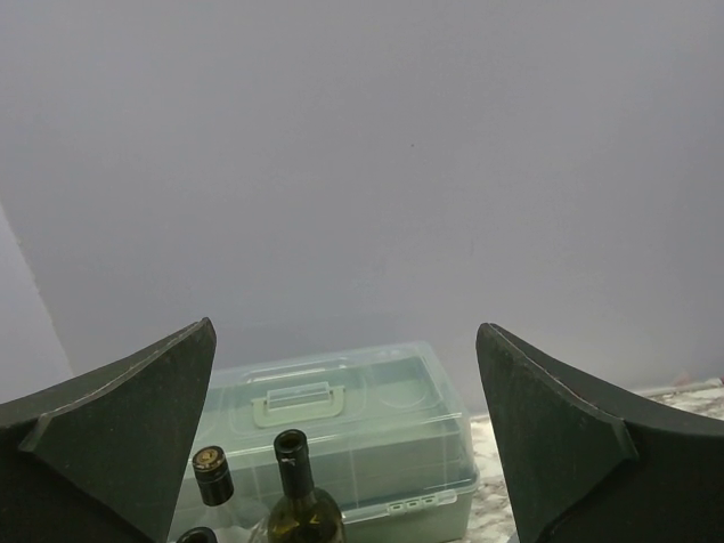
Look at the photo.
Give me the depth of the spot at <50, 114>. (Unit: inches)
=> 22.5 in
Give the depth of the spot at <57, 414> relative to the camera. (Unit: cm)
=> 7.3 cm
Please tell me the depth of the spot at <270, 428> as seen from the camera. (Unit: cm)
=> 52.4 cm
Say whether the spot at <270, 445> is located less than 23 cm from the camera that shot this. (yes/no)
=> no
